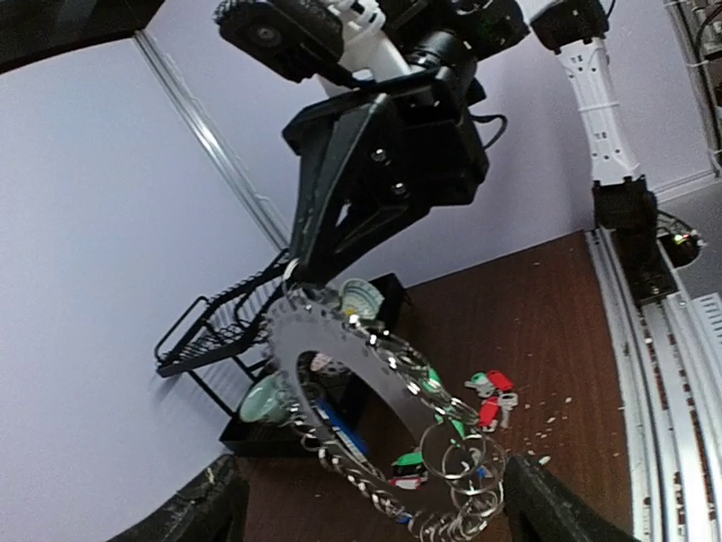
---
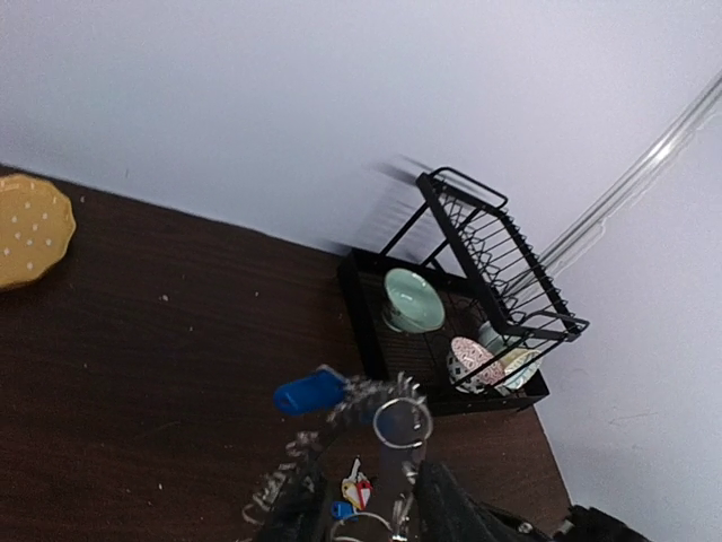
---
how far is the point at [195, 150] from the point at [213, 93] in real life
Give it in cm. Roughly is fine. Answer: 9
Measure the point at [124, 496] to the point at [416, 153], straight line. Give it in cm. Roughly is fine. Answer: 60
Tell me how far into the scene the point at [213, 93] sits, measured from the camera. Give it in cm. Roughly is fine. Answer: 43
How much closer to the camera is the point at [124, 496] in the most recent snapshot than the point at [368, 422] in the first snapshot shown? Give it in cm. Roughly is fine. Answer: 30
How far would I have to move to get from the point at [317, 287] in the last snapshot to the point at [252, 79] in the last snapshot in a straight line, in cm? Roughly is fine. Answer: 34
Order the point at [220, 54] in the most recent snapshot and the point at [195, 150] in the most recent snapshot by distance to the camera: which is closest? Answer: point at [220, 54] in the most recent snapshot
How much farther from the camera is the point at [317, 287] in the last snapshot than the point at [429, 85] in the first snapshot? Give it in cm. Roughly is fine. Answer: 47
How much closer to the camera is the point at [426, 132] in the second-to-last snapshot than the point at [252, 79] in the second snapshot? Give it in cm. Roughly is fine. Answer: 27
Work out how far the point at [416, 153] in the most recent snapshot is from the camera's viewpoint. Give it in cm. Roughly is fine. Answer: 58
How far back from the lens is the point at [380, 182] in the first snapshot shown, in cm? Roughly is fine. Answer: 18
